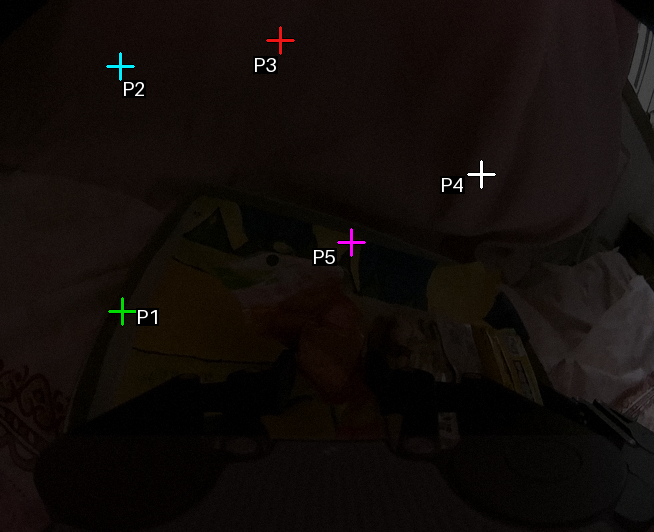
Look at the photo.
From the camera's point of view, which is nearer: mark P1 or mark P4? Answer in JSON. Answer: {"answer": "mark P1"}
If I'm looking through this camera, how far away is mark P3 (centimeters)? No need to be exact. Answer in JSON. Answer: {"answer_cm": 29}
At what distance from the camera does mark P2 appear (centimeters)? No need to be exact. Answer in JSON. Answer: {"answer_cm": 24}
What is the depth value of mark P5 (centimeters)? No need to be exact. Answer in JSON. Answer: {"answer_cm": 32}
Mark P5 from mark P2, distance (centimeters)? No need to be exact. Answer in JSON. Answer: {"answer_cm": 39}
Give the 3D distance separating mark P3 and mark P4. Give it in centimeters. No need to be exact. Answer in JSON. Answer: {"answer_cm": 30}
